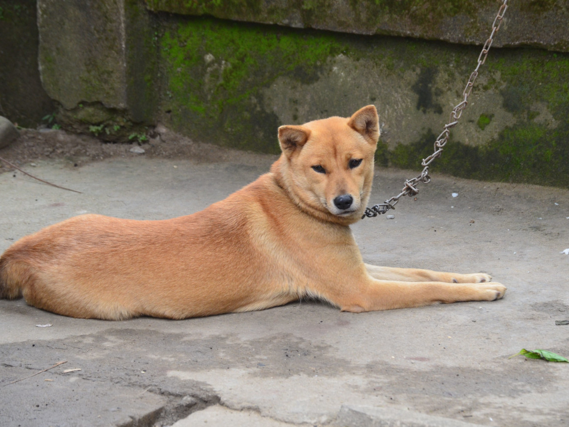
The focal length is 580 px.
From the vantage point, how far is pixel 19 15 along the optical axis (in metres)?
7.96

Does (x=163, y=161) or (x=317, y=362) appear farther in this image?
(x=163, y=161)

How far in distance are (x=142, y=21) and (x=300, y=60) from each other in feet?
7.16

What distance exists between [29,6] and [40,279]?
5.57m

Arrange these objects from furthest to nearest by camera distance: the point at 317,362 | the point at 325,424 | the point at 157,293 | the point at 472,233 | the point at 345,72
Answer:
the point at 345,72 > the point at 472,233 > the point at 157,293 > the point at 317,362 > the point at 325,424

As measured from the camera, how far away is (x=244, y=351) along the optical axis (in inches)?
134

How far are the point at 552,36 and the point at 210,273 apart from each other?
14.4 ft

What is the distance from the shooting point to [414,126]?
6.72m

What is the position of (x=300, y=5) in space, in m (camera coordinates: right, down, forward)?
(0.18, -2.44, 6.81)

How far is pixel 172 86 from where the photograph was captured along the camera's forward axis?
7863mm

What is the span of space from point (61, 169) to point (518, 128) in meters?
5.51

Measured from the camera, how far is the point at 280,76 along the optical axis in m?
7.25

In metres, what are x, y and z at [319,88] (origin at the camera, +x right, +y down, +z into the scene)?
(0.43, -1.53, 7.09)

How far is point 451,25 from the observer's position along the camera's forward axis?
6.23 m

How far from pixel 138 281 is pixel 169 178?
3548mm

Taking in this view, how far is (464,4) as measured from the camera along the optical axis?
241 inches

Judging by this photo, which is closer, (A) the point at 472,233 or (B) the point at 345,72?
(A) the point at 472,233

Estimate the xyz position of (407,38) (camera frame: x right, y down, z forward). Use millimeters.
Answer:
(1396, -1986, 6583)

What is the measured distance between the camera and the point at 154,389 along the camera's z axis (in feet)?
9.63

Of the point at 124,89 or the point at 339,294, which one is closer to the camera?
the point at 339,294

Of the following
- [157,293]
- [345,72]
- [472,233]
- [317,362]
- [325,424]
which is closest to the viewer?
[325,424]

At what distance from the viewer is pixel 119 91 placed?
7667 millimetres

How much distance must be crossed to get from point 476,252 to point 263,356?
2.48 meters
